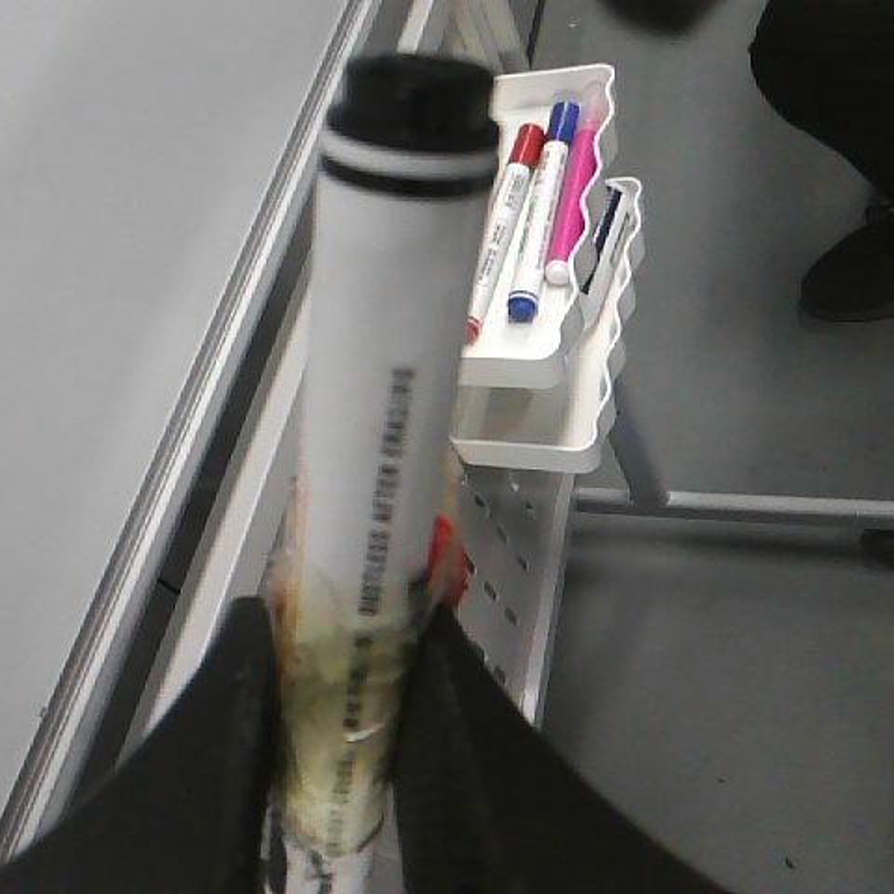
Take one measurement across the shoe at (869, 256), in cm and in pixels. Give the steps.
Actual size ≈ 12.1 cm
Edges: (869, 222), (869, 319)
Size in the image = 319 − 222 = 97 px
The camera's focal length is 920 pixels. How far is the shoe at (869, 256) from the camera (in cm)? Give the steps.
Depth = focal length × actual size ÷ size in the image = 920 × 12.1 ÷ 97 = 114.8 cm
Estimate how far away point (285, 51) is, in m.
0.371
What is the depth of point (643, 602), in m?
1.036
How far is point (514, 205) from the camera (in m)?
0.503
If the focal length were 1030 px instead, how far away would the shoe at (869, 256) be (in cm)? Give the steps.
Depth = focal length × actual size ÷ size in the image = 1030 × 12.1 ÷ 97 = 128.5 cm
